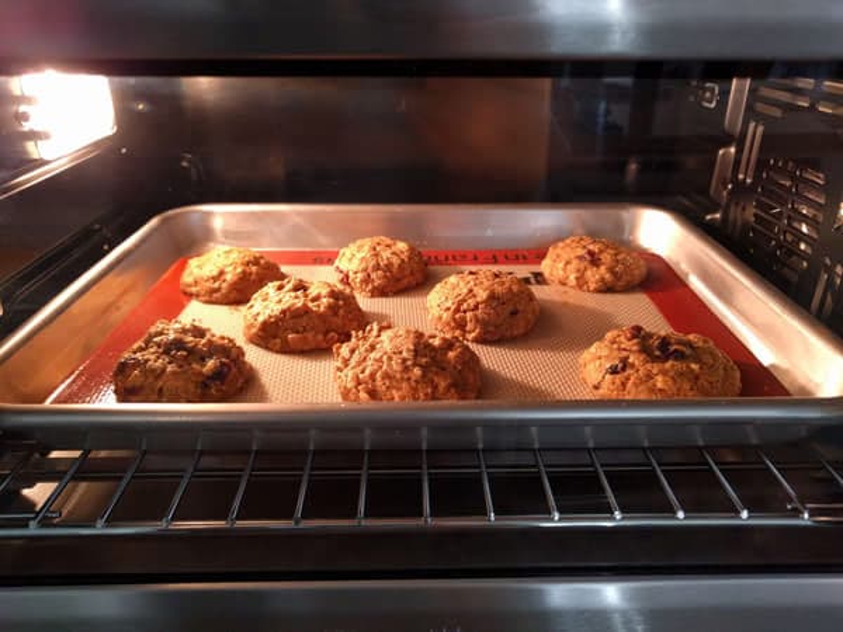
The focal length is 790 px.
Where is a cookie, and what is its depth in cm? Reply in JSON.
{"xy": [658, 367], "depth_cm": 30.9}
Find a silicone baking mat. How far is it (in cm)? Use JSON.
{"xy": [503, 363], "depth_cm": 34.6}
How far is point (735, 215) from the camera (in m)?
0.399
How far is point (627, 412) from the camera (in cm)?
25.8
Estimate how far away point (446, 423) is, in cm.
26.0
